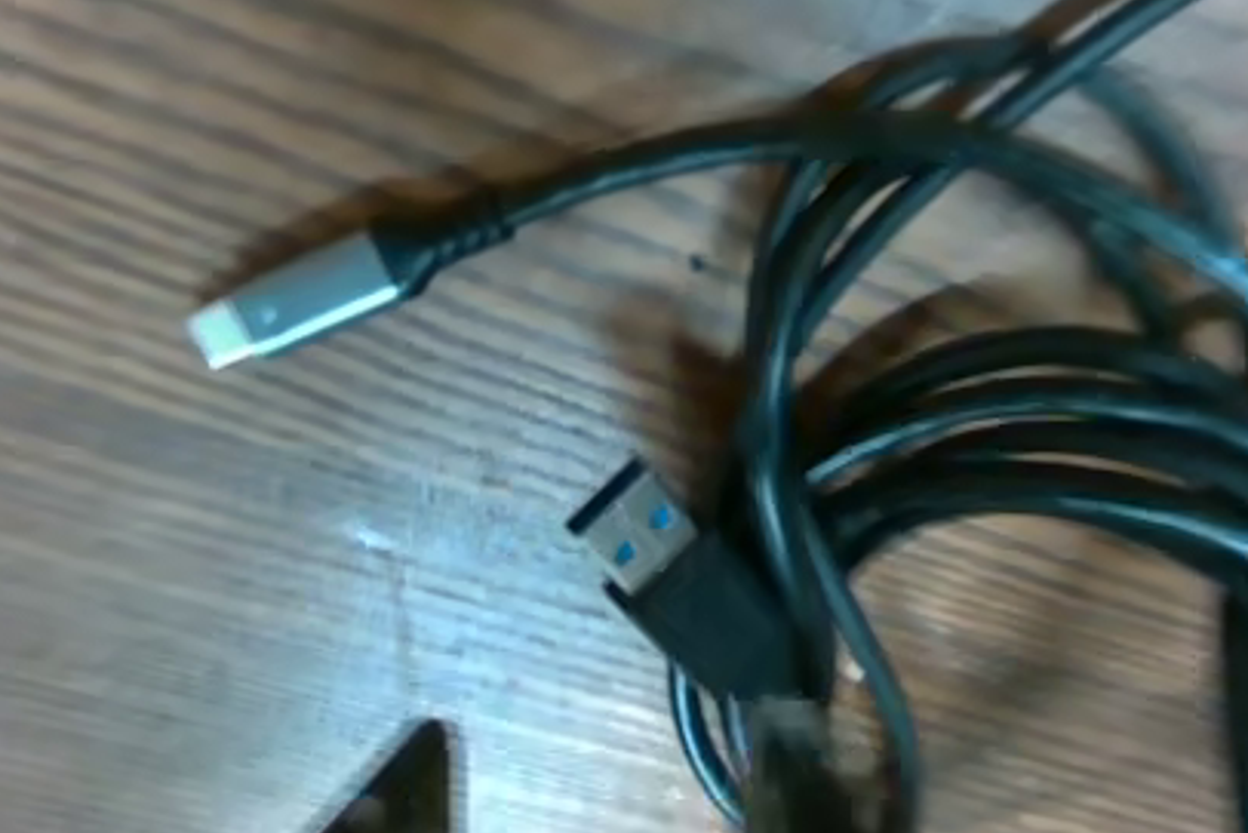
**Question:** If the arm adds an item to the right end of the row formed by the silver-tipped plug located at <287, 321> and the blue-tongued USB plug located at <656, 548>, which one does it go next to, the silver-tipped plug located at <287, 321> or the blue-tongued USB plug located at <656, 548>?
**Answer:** The blue-tongued USB plug.

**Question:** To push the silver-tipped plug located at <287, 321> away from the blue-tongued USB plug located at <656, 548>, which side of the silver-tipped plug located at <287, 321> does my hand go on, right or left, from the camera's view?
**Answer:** Right.

